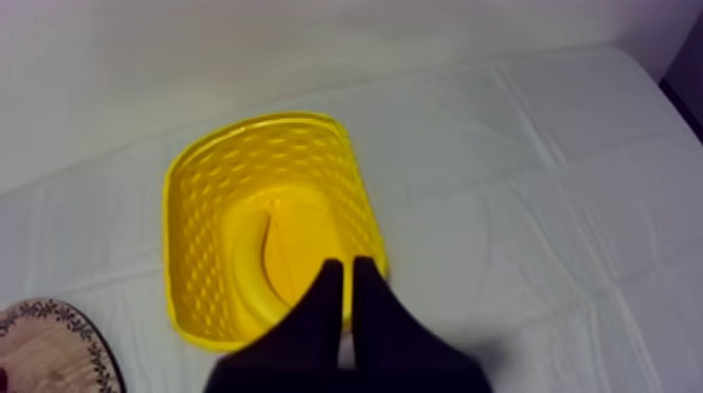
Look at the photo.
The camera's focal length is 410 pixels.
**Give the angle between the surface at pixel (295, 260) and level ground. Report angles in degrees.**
1

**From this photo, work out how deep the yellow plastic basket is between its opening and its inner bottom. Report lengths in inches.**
4

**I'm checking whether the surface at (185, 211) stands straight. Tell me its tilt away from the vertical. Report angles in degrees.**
4

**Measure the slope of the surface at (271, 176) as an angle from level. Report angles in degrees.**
75

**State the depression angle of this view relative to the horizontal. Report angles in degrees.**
59

